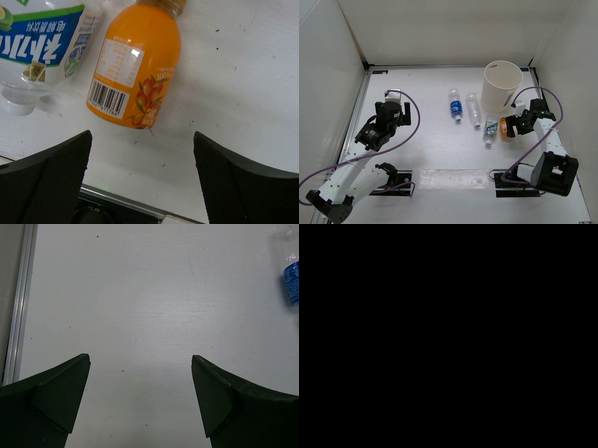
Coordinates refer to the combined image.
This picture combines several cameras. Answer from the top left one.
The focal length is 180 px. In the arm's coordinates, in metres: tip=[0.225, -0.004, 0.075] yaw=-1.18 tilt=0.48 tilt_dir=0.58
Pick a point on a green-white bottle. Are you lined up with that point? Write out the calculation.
Green-white bottle: pixel (42, 47)
Going straight down, the gripper lands at: (150, 105)
Error right in the picture ≈ -0.073 m
Error up in the picture ≈ 0.066 m
Picture right, in the arm's axes = (cos(yaw), sin(yaw)) = (cos(-1.18), sin(-1.18)) = (0.381, -0.925)
Picture up, in the arm's axes = (-sin(yaw), cos(yaw)) = (0.925, 0.381)
Move = error right * picture right + error up * picture up = -0.073 * (0.381, -0.925) + 0.066 * (0.925, 0.381) = (0.033, 0.093) m
Goal = tip + move = (0.225, -0.004) + (0.033, 0.093) = (0.258, 0.089) m
Distance to move = sqrt(0.033^2 + 0.093^2) = 0.099 m
Lined up (within 0.02 m)? 0.099 >= 0.02, so no
